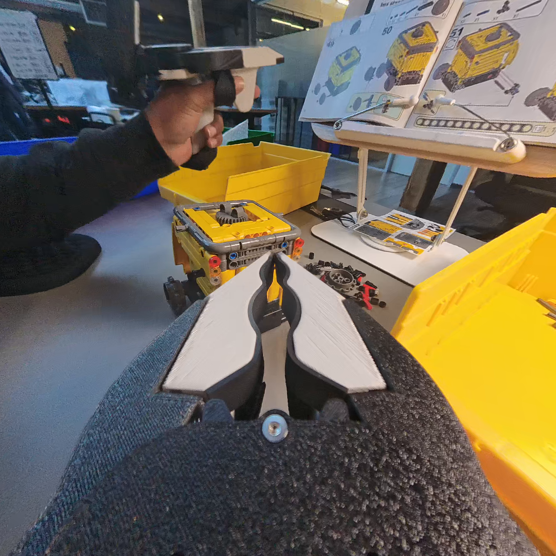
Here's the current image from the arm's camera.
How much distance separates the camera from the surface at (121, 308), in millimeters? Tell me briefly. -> The surface at (121, 308) lies at roughly 262 mm from the camera.
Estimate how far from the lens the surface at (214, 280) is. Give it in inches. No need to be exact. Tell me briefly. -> The z-distance from the camera to the surface at (214, 280) is 7 in.
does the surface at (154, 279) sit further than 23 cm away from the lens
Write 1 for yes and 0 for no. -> 1
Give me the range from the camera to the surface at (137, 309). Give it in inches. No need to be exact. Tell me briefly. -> The surface at (137, 309) sits 10 in from the camera.
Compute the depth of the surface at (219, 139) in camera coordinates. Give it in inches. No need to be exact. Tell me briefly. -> Along the camera's viewing axis, the surface at (219, 139) is 12 in out.
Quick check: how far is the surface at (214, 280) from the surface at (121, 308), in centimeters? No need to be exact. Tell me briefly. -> distance from the surface at (214, 280) to the surface at (121, 308) is roughly 16 cm
